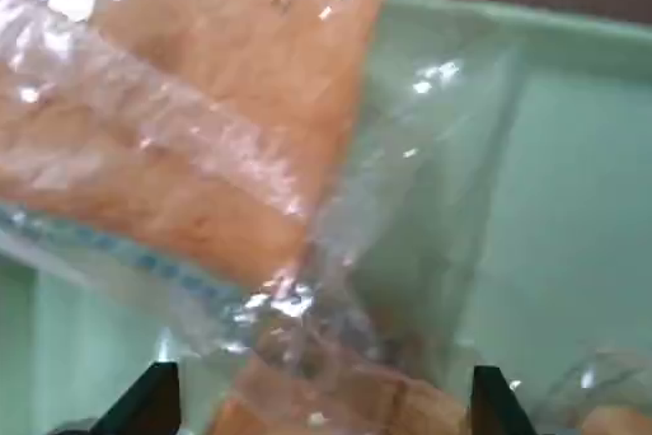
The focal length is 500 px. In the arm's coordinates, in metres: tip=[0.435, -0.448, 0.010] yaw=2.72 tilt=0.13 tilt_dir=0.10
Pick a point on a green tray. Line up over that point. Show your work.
Green tray: pixel (573, 220)
Spot straight below the gripper: (328, 371)
Error right in the image ≈ 0.074 m
Error up in the image ≈ 0.048 m
Image right, in the arm's axes = (cos(yaw), sin(yaw)) = (cos(2.72), sin(2.72)) = (-0.912, 0.409)
Image up, in the arm's axes = (-sin(yaw), cos(yaw)) = (-0.409, -0.912)
Move = error right * image right + error up * image up = 0.074 * (-0.912, 0.409) + 0.048 * (-0.409, -0.912) = (-0.087, -0.014) m
Goal = tip + move = (0.435, -0.448) + (-0.087, -0.014) = (0.348, -0.462) m
Length of the move = sqrt((-0.087)^2 + (-0.014)^2) = 0.088 m
Lined up already (within 0.02 m)? 0.088 >= 0.02, so no
